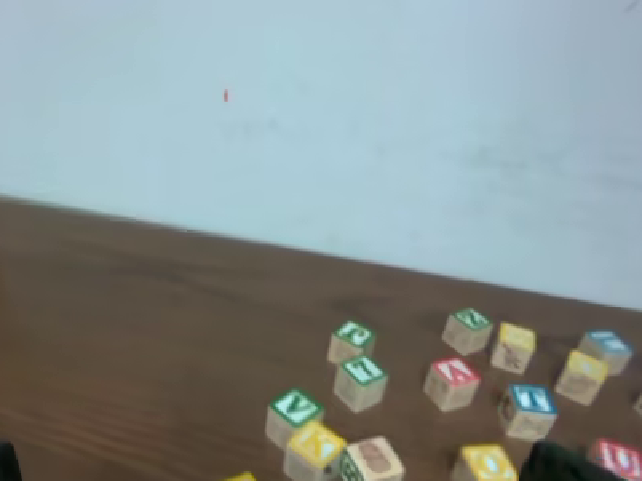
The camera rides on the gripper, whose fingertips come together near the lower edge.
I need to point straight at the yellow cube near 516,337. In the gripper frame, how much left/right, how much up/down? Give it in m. right: 0.226, then down: 0.175
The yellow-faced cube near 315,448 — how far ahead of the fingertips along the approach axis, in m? 0.192
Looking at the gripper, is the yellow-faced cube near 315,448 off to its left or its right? right
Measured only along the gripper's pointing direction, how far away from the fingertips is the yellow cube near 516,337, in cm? 33.2
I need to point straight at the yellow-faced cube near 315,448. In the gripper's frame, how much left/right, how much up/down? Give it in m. right: 0.032, then down: 0.175
